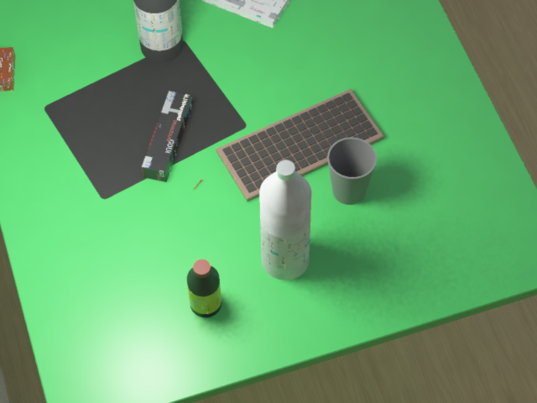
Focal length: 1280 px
The photo places the keyboard at column 297, row 141 at a depth of 8.1 ft.
The bottle at column 204, row 289 sits 7.3 ft from the camera.
The 3D distance between the cup at column 351, row 164 and the bottle at column 204, row 289 comes to 1.3 ft.
Relative to the camera, the cup at column 351, row 164 sits at a depth of 8.0 ft.
In camera coordinates, the box at column 167, row 137 has a depth of 8.1 ft.
Looking through the camera, the spot at pixel column 338, row 174 is about 7.6 ft away.
In this image, the depth of the spot at pixel column 359, row 177 is roughly 7.6 ft.
